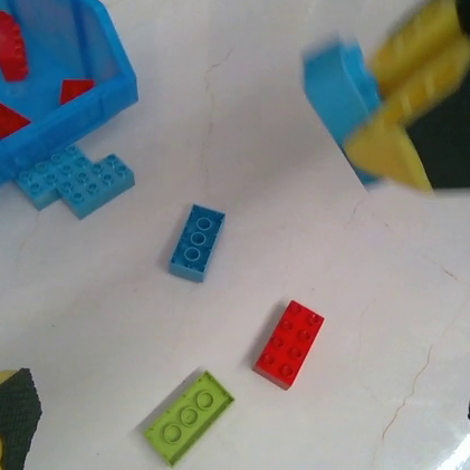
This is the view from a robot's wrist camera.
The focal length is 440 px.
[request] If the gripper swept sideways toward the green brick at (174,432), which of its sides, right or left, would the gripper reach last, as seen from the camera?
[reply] left
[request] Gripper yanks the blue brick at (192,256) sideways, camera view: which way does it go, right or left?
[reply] right
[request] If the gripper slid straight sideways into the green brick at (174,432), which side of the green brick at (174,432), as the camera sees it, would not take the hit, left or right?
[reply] left
